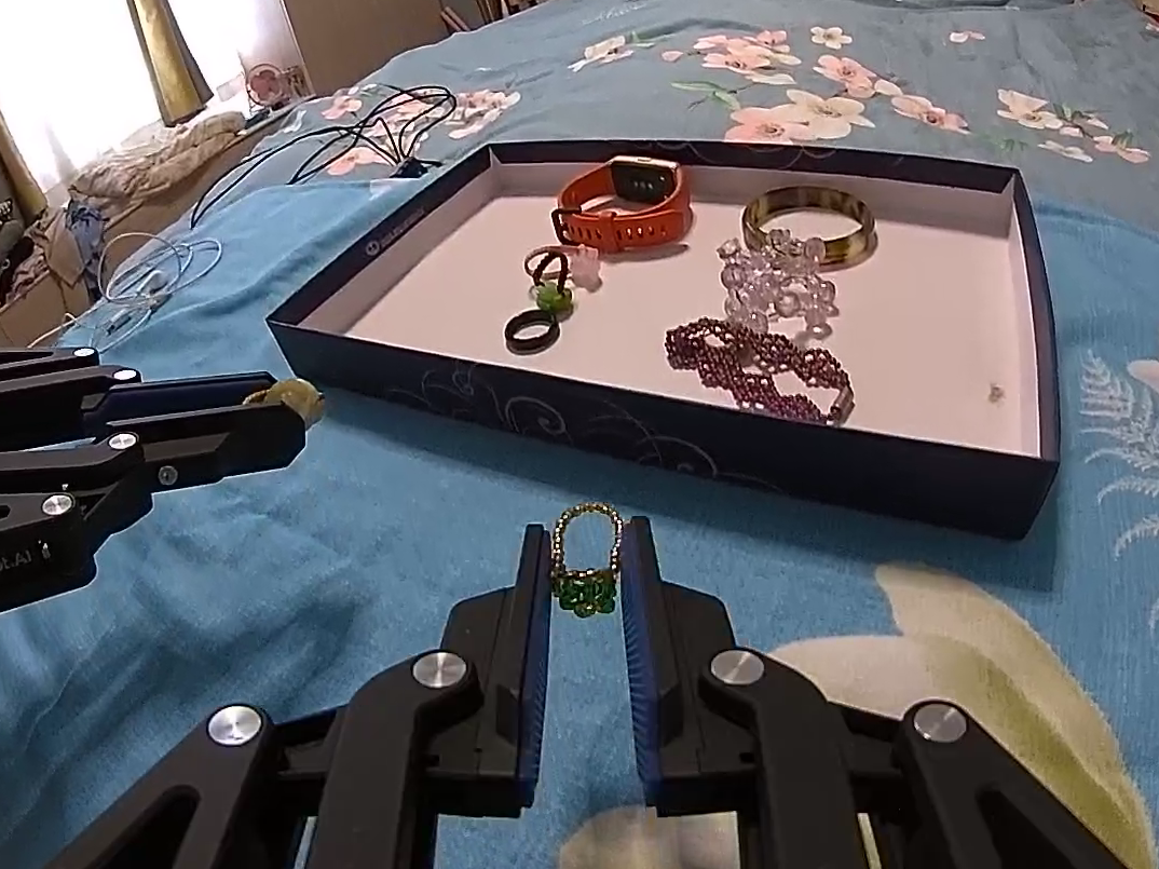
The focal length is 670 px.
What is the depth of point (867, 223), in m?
0.27
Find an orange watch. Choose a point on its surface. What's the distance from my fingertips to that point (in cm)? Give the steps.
Where the fingertips would meet: pixel (586, 564), depth ≈ 12.9 cm
Orange watch: pixel (628, 177), depth ≈ 33.7 cm
Ahead = object depth − fingertip depth = 33.7 − 12.9 = 20.8 cm
Right of the fingertips ≈ 2.4 cm
Down from the fingertips ≈ -14.4 cm
Straight-line distance = √(ahead² + right² + down²) = √(20.8² + 2.4² + (-14.4)²) = 25.4 cm
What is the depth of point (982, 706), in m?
0.12
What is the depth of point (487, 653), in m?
0.09
